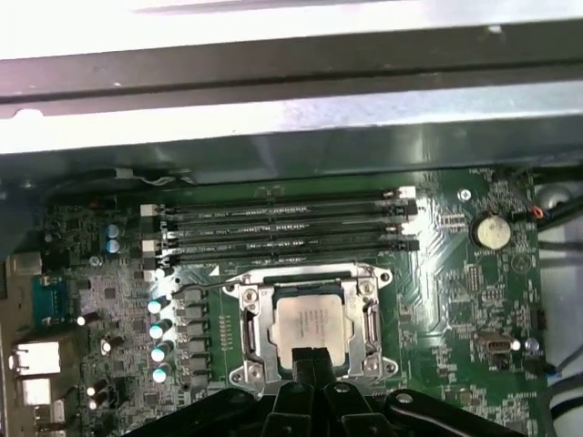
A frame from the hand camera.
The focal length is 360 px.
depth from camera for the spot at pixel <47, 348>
Roughly 19.2 centimetres.
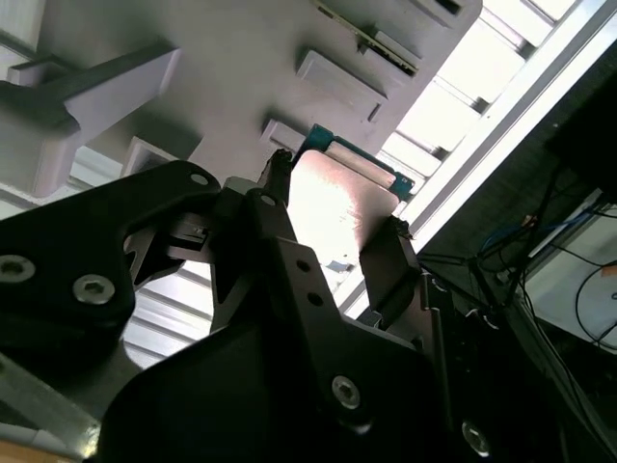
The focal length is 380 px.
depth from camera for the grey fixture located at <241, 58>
Roughly 23.3 centimetres.
